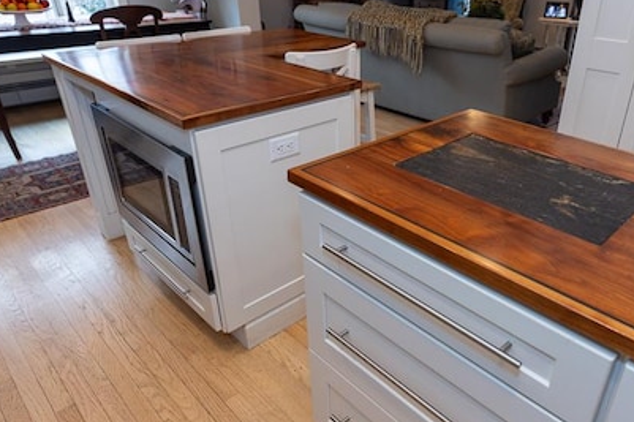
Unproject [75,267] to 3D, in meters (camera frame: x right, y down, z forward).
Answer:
(-1.11, 0.27, 2.38)

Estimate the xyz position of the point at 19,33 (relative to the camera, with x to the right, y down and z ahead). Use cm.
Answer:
(-232, -141, 412)

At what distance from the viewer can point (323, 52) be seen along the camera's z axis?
2.02 m

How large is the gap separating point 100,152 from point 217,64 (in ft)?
2.42

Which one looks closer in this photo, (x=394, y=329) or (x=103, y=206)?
(x=394, y=329)

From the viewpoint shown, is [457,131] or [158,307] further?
[158,307]

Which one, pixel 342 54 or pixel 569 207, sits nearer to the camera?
pixel 569 207

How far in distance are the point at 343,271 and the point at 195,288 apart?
0.90 m

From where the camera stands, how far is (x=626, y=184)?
902 millimetres

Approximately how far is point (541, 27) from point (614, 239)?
7196 mm

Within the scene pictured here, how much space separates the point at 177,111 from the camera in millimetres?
1375

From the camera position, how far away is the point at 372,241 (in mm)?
894

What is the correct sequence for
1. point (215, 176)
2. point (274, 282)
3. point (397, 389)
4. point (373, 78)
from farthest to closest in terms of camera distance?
point (373, 78) → point (274, 282) → point (215, 176) → point (397, 389)

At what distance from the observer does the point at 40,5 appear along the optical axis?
13.6 ft

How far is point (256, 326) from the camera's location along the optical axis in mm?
1831

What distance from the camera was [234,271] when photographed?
5.46ft

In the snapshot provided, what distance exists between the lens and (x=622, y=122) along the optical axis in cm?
215

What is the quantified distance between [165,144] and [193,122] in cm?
25

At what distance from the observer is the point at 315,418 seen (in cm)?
137

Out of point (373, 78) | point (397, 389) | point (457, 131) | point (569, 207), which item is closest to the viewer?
point (569, 207)

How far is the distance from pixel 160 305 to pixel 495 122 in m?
1.56

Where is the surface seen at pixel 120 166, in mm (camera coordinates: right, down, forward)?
(-758, -174, 1986)

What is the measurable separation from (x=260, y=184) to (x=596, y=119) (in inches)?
70.3
